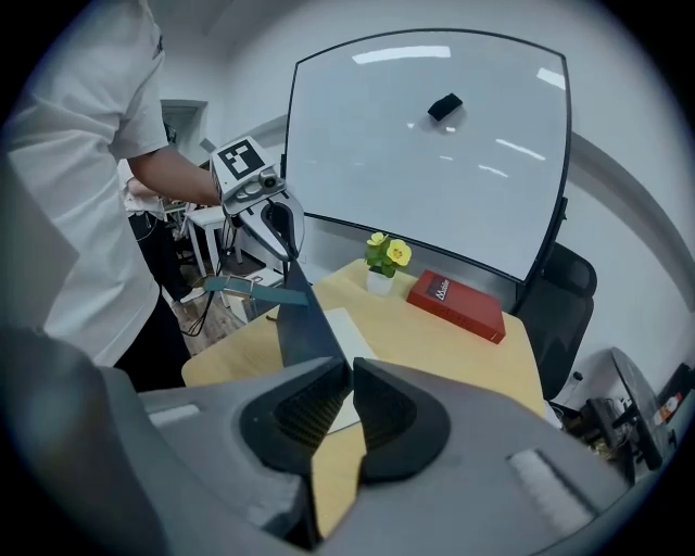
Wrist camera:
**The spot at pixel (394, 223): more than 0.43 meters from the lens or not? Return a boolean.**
true

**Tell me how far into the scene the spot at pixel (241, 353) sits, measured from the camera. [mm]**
Its depth is about 240 millimeters.

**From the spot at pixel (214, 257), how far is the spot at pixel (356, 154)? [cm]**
120.6 centimeters

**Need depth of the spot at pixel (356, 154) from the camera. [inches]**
The depth is 22.7 inches.

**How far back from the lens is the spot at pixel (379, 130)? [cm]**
Close to 49.1 centimeters.

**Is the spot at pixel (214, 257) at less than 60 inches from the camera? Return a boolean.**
true

